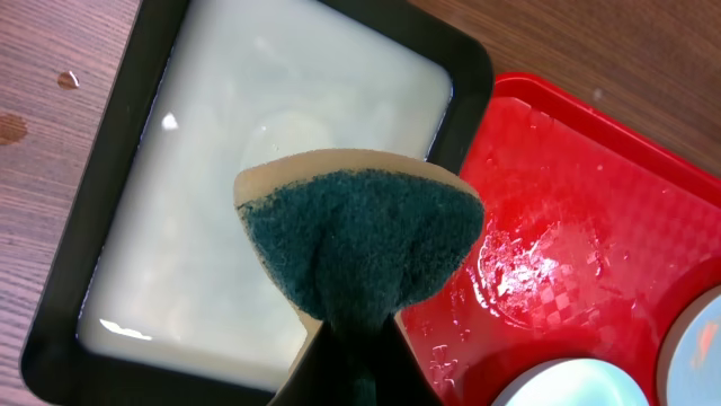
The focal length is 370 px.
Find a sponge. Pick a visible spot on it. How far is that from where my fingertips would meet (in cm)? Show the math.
Where the fingertips would meet: at (358, 333), depth ≈ 9.5 cm
Sponge: at (362, 219), depth ≈ 7.7 cm
Ahead = object depth − fingertip depth = 7.7 − 9.5 = -1.8 cm
Right of the fingertips ≈ 0.1 cm
Down from the fingertips ≈ -3.0 cm
Total distance = √(ahead² + right² + down²) = √((-1.8)² + 0.1² + (-3.0)²) = 3.5 cm
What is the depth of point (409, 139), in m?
0.248
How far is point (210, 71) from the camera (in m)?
0.216
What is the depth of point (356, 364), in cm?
8.0
